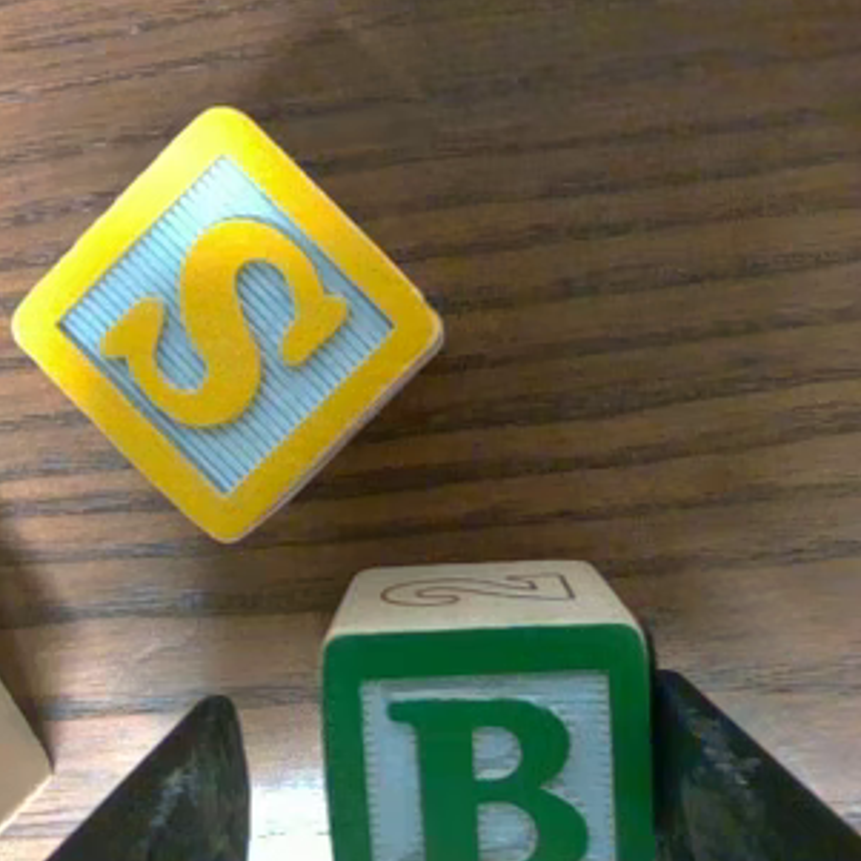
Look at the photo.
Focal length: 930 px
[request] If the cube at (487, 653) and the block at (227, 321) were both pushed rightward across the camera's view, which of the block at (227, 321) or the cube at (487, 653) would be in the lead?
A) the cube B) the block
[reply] A
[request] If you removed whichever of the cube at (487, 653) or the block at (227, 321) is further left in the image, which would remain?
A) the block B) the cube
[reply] B
